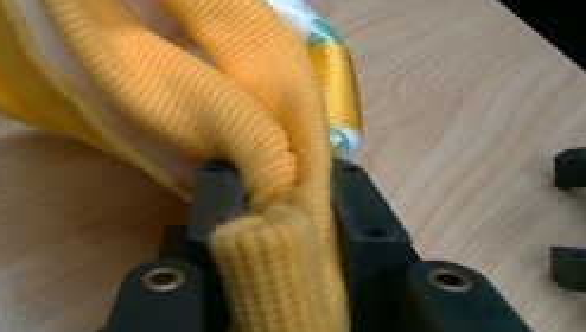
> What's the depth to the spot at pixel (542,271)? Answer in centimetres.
~27.0 cm
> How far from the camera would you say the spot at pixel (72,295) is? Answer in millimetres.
~175 mm
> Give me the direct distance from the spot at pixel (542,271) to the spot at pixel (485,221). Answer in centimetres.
~3.5 cm
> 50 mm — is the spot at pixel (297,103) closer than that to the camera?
no
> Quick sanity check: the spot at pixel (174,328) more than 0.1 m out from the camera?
no
